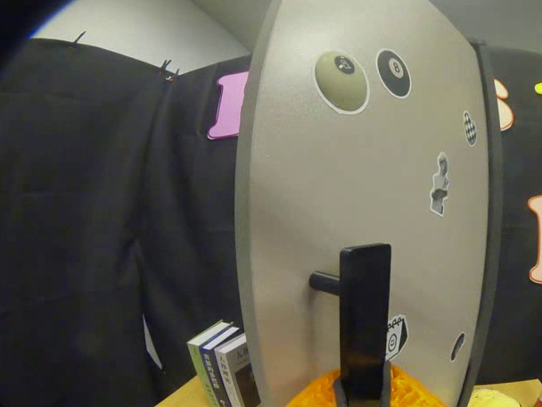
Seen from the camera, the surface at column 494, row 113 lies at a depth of 11 in.
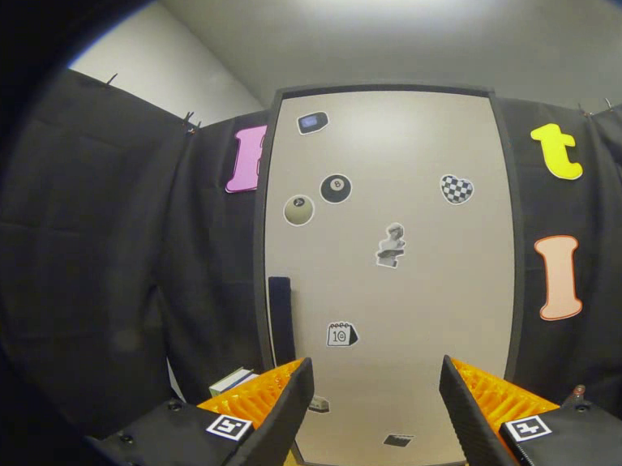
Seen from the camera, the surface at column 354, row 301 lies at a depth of 13 in.
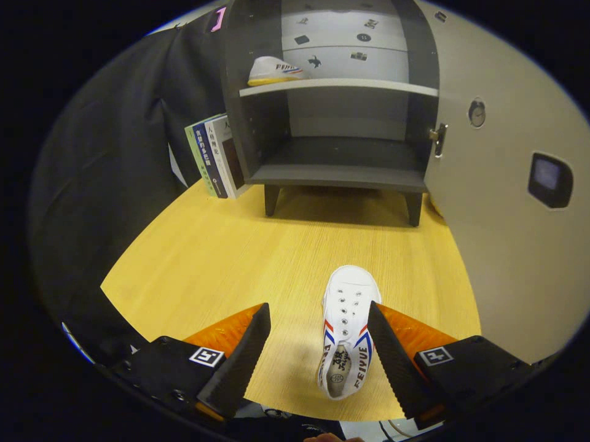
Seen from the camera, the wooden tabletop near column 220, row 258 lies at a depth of 16 in.
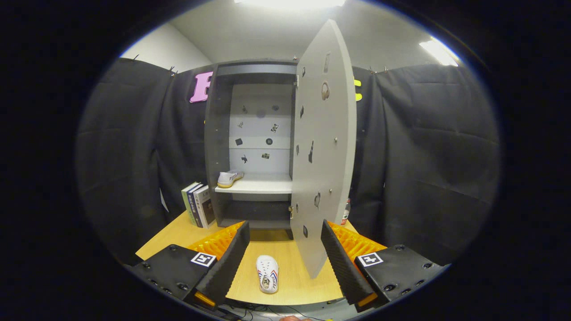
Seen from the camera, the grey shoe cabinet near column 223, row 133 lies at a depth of 25 in.
